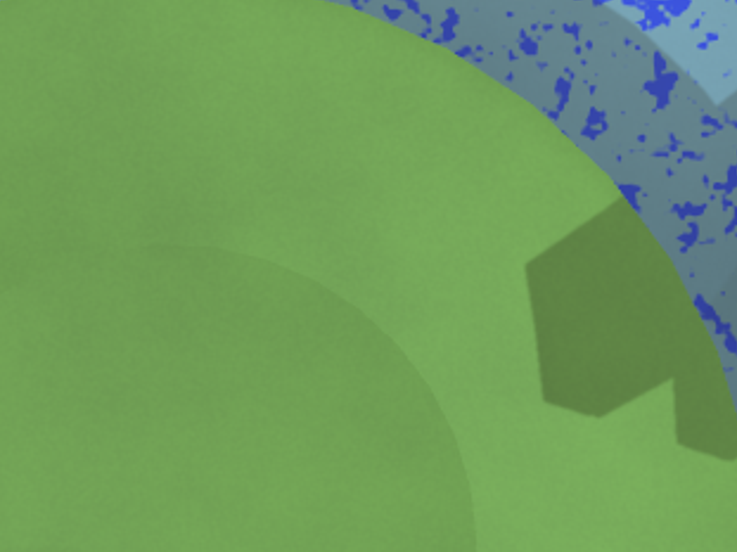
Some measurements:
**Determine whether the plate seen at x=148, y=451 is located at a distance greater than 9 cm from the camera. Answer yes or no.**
yes

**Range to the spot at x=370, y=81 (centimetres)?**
approximately 18.3 cm

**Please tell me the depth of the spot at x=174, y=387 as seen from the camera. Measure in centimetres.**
approximately 19.4 cm

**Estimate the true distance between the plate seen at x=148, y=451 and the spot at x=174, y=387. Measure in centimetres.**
approximately 1.0 cm

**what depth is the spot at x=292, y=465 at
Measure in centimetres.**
approximately 19.6 cm

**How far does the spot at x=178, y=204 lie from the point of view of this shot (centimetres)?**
approximately 19.2 cm

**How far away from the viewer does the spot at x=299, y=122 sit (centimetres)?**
approximately 18.6 cm

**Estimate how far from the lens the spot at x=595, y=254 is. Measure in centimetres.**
approximately 18.6 cm

